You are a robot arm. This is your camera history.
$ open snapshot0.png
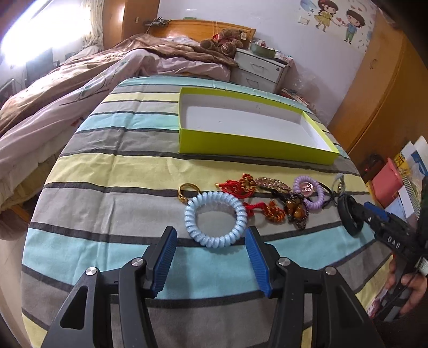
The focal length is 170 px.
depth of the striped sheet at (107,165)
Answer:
15.7 centimeters.
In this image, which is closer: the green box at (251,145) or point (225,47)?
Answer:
The green box at (251,145).
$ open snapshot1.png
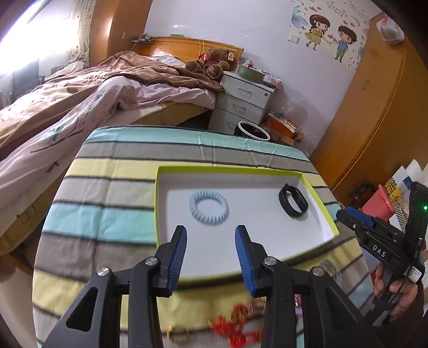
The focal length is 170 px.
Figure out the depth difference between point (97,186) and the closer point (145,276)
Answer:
13.6 centimeters.
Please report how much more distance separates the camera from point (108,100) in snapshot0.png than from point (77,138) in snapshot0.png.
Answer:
7.8 centimeters.
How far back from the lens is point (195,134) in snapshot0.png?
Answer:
17.2 centimeters.
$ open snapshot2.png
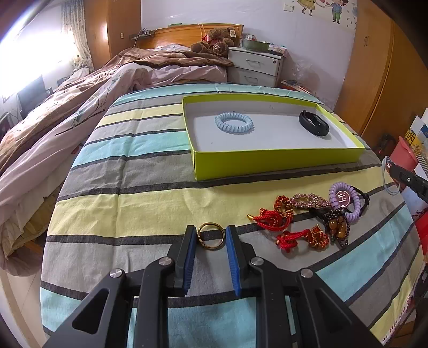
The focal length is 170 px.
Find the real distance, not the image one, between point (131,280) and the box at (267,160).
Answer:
14.9 centimeters.
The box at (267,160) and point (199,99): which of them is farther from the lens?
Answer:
Point (199,99).
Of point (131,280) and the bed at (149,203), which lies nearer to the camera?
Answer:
Point (131,280).
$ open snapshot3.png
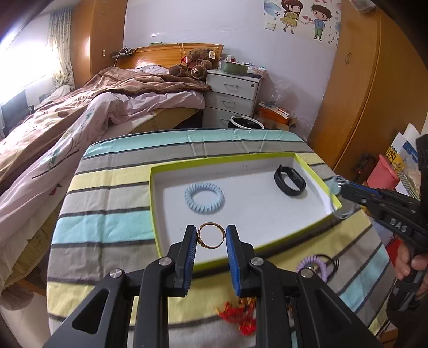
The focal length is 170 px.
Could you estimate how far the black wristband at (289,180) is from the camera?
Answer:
29.0 centimeters.
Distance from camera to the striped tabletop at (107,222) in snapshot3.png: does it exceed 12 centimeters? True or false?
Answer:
True.
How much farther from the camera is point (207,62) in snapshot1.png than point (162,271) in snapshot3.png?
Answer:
104.4 centimeters.
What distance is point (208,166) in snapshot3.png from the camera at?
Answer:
26.1 centimeters.
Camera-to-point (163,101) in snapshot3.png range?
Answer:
79.1 centimeters.
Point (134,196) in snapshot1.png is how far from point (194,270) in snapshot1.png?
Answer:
12.7 centimeters.
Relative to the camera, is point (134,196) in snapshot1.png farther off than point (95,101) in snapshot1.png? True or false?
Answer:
False.
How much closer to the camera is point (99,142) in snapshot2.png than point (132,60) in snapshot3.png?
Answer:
121.3 centimeters.
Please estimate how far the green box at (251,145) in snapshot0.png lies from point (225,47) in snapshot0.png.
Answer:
124.8 centimeters.
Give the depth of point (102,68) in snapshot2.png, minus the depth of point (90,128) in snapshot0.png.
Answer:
101.8 centimeters.
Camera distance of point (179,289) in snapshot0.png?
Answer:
10.6 centimeters.
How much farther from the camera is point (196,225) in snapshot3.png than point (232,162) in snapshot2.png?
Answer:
5.5 centimeters.
